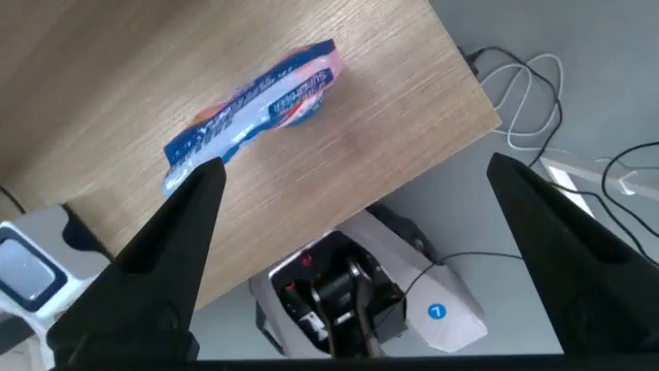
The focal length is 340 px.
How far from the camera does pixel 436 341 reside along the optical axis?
3.176ft

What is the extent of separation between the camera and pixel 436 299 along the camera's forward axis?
94.5cm
